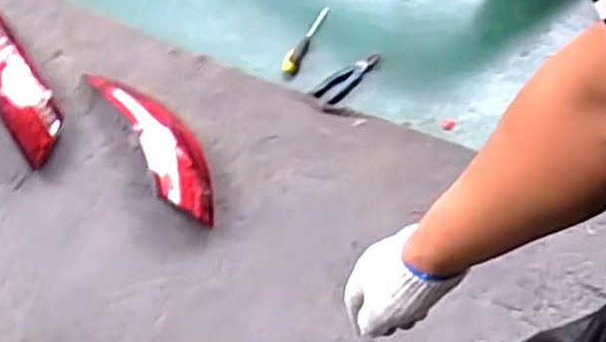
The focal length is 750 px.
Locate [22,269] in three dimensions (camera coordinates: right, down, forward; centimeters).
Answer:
(-55.6, 19.4, 146.4)

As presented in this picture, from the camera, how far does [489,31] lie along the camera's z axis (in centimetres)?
177.2

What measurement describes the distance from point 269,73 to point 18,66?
21.62 inches

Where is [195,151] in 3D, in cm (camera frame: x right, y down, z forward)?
(-23.0, -4.2, 159.2)

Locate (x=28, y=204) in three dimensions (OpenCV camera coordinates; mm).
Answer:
(-563, 69, 1514)

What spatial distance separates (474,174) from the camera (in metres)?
0.558

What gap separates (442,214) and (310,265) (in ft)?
2.983

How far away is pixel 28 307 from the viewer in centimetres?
143.3

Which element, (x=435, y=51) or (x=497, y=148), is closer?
(x=497, y=148)

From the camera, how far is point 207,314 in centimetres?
143.7

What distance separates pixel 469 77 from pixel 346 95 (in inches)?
11.48

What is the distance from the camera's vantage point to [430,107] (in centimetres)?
169.0

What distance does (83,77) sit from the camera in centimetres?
164.6

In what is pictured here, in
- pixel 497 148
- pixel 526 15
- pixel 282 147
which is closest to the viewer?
pixel 497 148

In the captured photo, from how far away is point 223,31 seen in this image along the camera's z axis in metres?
1.789

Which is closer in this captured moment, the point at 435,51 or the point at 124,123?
the point at 124,123

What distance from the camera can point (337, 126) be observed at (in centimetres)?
164.3

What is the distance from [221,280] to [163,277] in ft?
0.368

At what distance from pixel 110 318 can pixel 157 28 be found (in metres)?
0.707

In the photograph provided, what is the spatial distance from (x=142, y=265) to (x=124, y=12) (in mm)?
632

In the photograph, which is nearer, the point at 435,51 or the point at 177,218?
the point at 177,218

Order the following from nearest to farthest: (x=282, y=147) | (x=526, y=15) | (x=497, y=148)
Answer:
(x=497, y=148), (x=282, y=147), (x=526, y=15)

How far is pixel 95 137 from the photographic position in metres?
1.576
